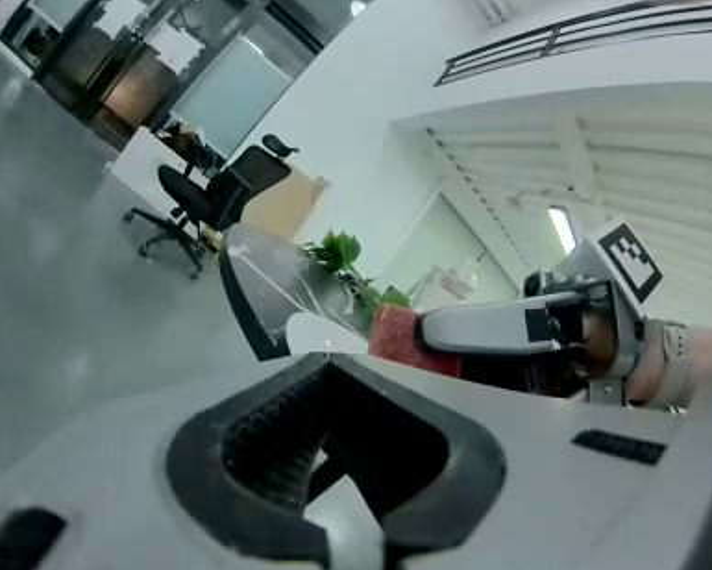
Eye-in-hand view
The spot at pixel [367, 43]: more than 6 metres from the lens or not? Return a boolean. False
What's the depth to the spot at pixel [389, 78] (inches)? 111.2 inches.
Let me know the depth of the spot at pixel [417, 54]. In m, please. 2.807 metres.
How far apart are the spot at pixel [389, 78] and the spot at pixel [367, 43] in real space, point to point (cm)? 51.8 centimetres.
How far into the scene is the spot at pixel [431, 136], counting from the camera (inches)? 131.7 inches.
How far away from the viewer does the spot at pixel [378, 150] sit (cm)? 317.1 centimetres.
